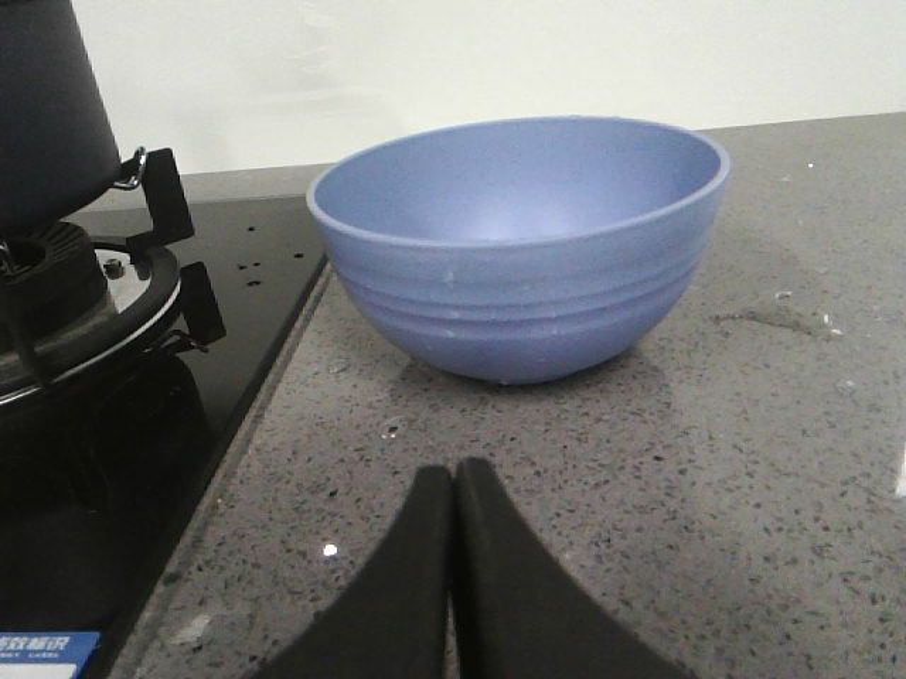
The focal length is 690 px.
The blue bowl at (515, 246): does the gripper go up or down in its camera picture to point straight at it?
Nudge it up.
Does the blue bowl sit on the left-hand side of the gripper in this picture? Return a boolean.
False
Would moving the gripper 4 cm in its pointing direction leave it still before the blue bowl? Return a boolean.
True
